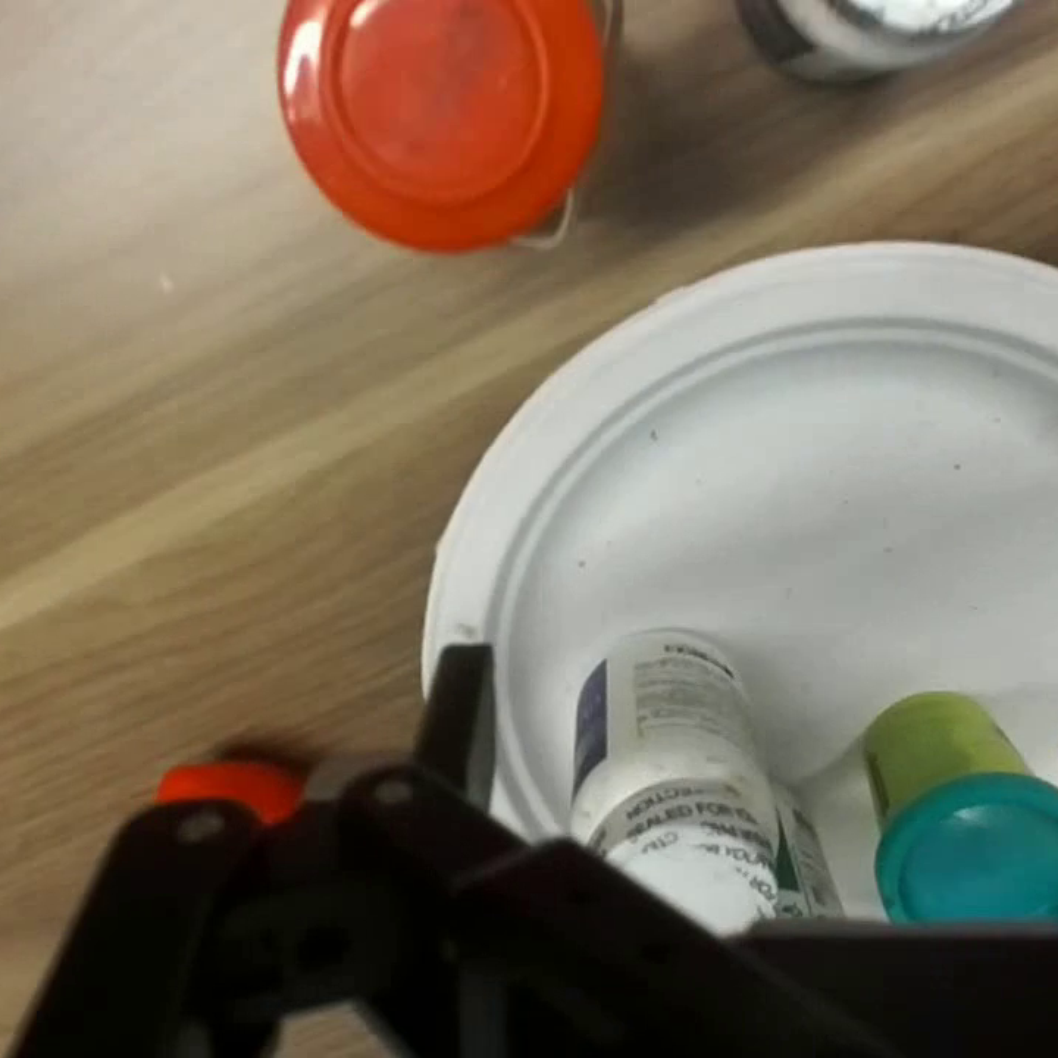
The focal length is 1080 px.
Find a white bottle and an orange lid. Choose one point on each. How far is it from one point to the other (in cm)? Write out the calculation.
White bottle: pixel (672, 791), depth ≈ 21.2 cm
Orange lid: pixel (437, 90), depth ≈ 14.2 cm
Gap across the image ≈ 11.5 cm
Depth gap = 21.2 - 14.2 = 7.0 cm
Straight-line distance = sqrt(gap across the image^2 + depth gap^2) = sqrt(11.5^2 + 7.0^2) = 13.5 cm
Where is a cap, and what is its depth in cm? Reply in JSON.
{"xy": [992, 857], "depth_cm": 25.1}
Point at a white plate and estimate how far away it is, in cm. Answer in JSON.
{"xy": [894, 465], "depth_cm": 26.7}
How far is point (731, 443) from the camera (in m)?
0.266
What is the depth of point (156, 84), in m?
0.243
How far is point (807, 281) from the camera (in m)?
0.234
